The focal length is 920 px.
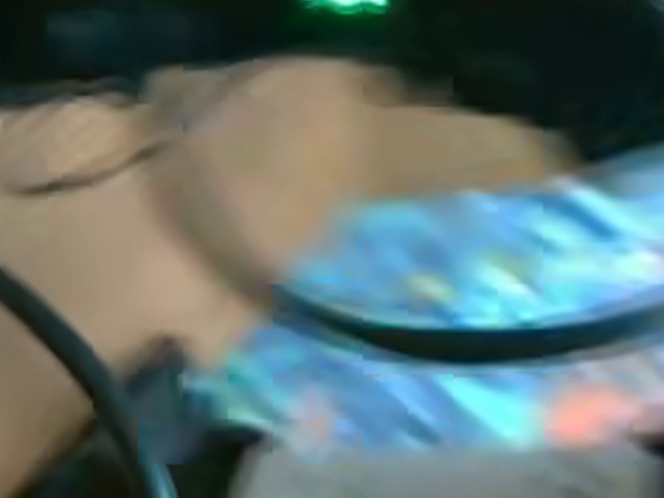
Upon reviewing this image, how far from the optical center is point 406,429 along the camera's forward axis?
1.177 m

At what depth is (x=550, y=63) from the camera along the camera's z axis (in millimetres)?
179

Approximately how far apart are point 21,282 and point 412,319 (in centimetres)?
62.5

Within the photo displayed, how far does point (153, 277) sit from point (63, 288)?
0.315ft

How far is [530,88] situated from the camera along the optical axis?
0.601ft

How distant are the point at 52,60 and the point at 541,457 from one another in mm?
268

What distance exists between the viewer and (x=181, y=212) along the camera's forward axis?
70.3 cm

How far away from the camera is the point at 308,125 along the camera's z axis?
90.0 centimetres

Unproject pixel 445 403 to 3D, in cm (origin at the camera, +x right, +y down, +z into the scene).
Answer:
(13.1, 18.7, 113.6)

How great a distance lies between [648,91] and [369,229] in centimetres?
89.3

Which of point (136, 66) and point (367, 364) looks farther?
point (367, 364)

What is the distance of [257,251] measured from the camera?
0.801 metres

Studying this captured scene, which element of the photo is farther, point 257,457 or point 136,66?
point 257,457

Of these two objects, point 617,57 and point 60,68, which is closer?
point 617,57

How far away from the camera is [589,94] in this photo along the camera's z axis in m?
0.181

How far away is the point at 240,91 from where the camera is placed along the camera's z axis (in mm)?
790

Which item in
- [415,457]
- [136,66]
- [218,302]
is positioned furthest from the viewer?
[218,302]

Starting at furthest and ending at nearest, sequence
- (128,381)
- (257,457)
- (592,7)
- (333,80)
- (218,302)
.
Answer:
(333,80) → (218,302) → (128,381) → (257,457) → (592,7)

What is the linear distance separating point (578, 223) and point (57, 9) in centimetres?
82.8

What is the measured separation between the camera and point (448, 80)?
0.189 meters

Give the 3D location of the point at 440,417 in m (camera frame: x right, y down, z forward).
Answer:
(0.126, 0.206, 1.148)

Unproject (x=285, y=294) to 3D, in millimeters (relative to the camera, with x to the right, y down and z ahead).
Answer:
(-46, 42, 851)

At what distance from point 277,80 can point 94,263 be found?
1.020 feet
